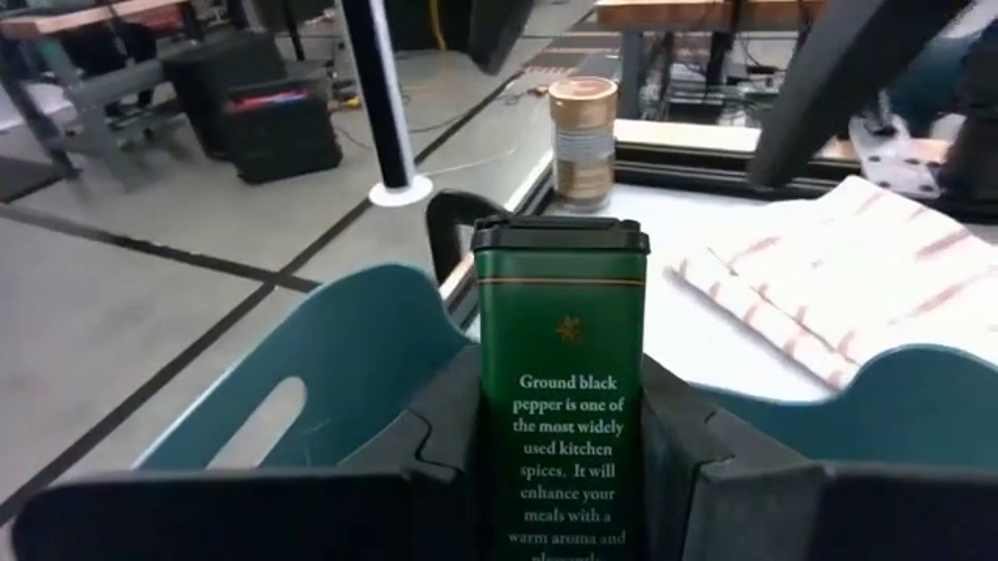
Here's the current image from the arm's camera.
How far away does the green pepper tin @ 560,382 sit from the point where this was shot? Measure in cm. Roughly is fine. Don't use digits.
Eight centimetres
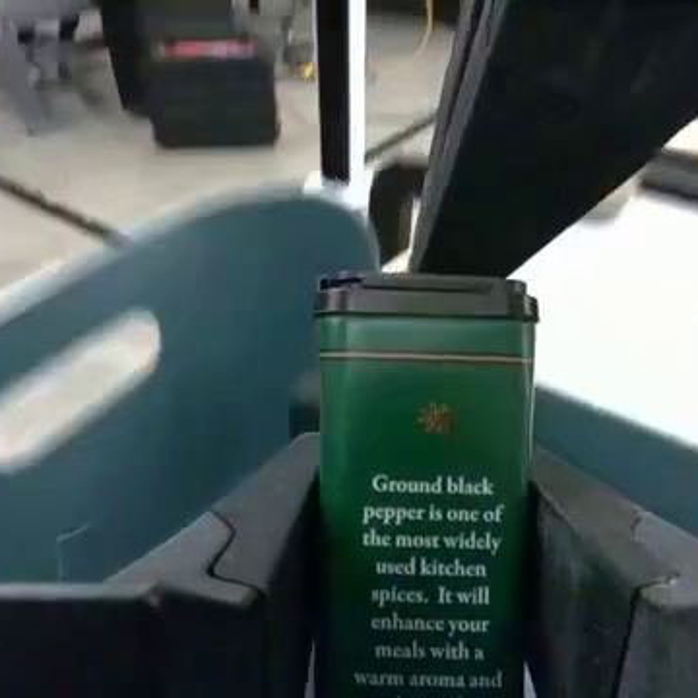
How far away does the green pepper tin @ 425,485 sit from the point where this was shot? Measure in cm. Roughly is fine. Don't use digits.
Eight centimetres
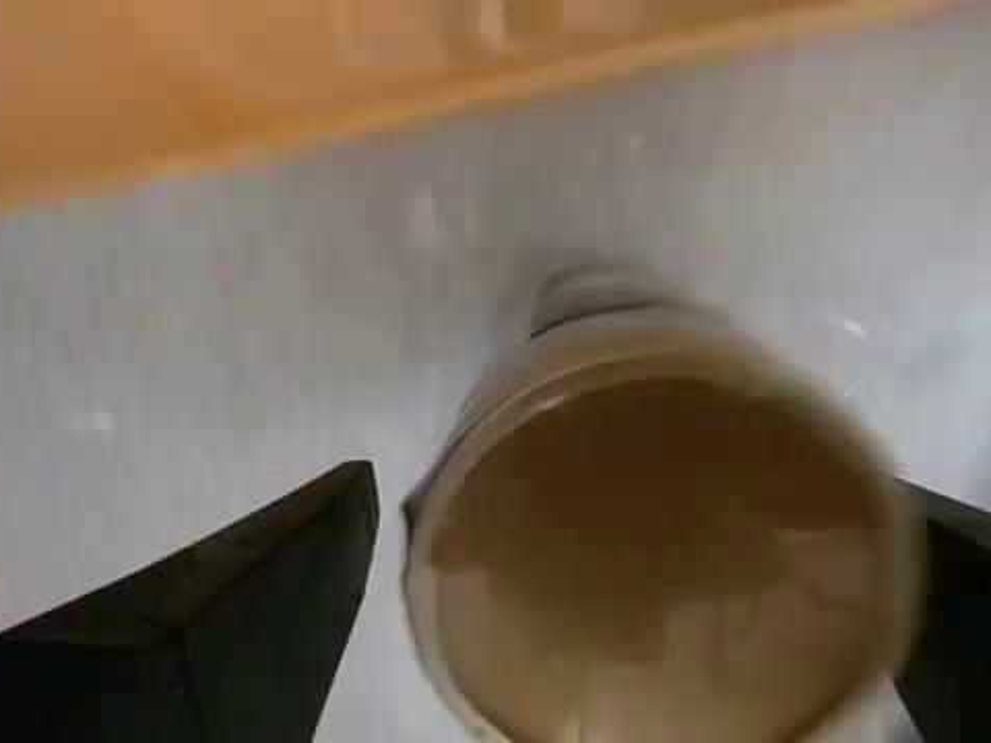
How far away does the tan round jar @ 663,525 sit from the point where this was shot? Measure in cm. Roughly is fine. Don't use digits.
Eight centimetres
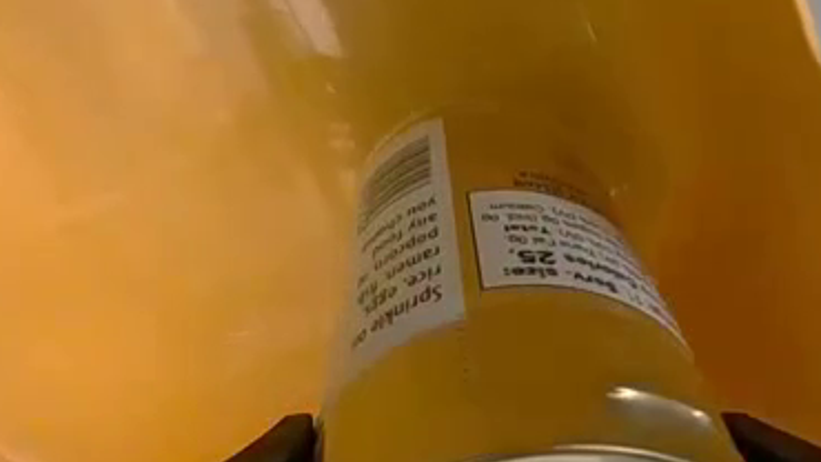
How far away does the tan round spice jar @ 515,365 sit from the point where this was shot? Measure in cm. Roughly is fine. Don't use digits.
Eight centimetres
